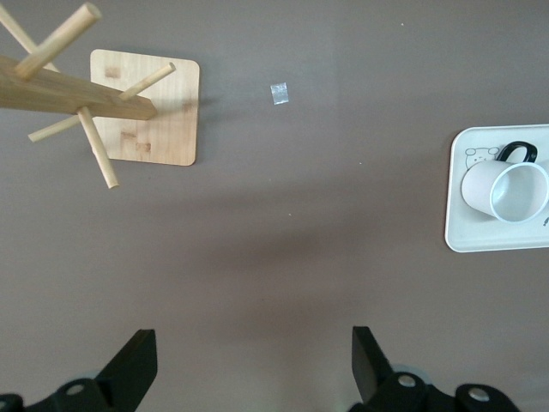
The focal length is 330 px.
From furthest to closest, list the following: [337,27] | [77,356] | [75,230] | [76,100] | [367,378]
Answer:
[77,356] → [75,230] → [337,27] → [76,100] → [367,378]

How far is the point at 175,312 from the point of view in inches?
23.63

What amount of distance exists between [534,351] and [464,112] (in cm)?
50.4

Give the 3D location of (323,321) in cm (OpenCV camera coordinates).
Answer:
(8.7, 20.9, 62.1)

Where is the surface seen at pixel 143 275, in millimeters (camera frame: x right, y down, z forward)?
(-234, 116, 581)

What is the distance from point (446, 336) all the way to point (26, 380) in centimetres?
80.2

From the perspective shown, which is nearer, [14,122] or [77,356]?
[14,122]

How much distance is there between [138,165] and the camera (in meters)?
0.54

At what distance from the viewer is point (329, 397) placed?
662 mm

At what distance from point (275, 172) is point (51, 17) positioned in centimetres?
40.1

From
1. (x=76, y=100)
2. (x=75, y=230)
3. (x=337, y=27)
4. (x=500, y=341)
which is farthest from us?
(x=500, y=341)

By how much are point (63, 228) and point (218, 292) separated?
281mm

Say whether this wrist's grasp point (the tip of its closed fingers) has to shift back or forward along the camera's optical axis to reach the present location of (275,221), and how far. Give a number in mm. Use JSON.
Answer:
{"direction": "forward", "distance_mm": 407}

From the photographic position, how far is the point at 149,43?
1.632 feet

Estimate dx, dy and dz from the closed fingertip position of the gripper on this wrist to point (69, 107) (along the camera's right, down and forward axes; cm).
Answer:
(-17.3, -15.2, 12.7)

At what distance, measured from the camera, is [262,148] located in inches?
21.34

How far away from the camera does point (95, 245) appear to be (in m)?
0.56

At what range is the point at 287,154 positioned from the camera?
0.55m

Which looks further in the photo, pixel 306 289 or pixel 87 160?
pixel 306 289

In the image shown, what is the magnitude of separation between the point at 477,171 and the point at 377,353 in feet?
1.73

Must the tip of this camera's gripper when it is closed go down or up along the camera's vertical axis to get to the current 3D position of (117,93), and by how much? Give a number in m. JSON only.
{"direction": "up", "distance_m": 0.197}

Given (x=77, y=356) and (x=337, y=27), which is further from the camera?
(x=77, y=356)

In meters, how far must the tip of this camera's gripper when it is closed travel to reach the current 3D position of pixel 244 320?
0.47

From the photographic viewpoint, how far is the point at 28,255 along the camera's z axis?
561mm

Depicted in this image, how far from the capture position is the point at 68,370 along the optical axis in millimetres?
616

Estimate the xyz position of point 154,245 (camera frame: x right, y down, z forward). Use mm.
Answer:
(-210, 62, 570)

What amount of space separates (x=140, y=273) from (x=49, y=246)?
157mm
